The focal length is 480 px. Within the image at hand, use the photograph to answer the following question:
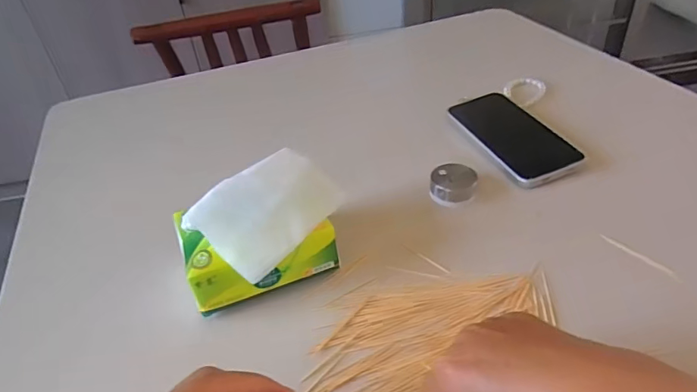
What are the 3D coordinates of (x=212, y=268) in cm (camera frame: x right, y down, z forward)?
(-10.1, 5.4, 35.6)

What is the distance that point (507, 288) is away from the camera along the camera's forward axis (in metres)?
0.386

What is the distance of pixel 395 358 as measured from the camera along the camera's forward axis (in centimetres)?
34.3

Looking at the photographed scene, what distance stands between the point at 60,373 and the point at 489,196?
0.435m

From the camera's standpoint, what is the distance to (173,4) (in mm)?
1471

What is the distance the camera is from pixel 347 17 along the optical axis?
59.81 inches

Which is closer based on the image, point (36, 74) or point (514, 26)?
point (514, 26)

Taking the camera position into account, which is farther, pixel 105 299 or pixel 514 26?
pixel 514 26

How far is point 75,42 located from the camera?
4.732 feet

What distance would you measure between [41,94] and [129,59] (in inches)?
10.76

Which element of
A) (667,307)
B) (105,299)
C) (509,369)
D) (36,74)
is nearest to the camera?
(509,369)

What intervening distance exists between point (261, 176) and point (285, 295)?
0.333ft

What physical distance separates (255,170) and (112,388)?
254 mm

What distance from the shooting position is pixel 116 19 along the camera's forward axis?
1463 millimetres

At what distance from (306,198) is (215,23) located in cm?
80.1

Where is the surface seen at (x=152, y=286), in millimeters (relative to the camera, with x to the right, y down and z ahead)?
(-207, 96, 505)

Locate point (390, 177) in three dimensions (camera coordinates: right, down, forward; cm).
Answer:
(5.6, -2.5, 63.8)

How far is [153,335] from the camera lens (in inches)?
19.21

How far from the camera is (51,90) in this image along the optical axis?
144.6 cm

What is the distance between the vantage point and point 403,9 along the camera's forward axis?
151.8cm

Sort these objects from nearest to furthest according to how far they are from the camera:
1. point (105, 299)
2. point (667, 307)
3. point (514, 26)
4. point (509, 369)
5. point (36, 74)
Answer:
point (509, 369) → point (667, 307) → point (105, 299) → point (514, 26) → point (36, 74)

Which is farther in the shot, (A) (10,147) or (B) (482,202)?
(A) (10,147)

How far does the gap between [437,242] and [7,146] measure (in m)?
1.470
